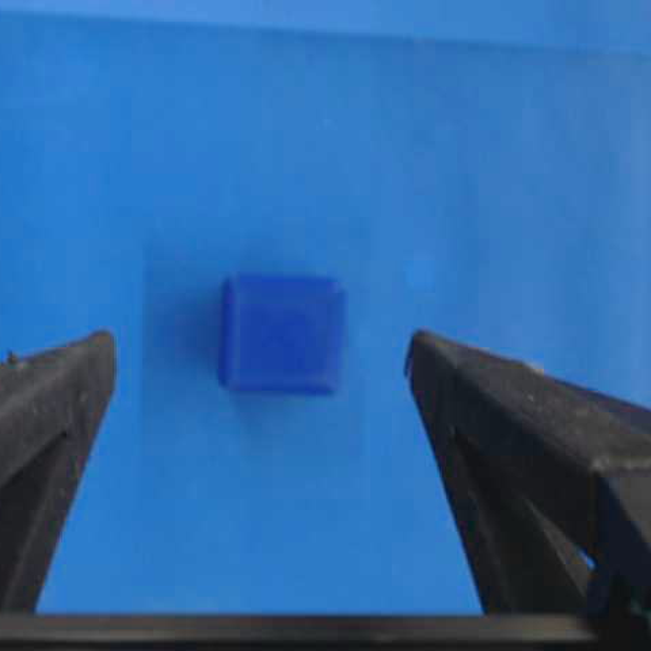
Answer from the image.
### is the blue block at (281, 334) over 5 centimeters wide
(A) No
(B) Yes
A

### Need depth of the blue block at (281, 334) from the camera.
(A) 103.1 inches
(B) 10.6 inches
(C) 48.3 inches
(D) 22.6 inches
B

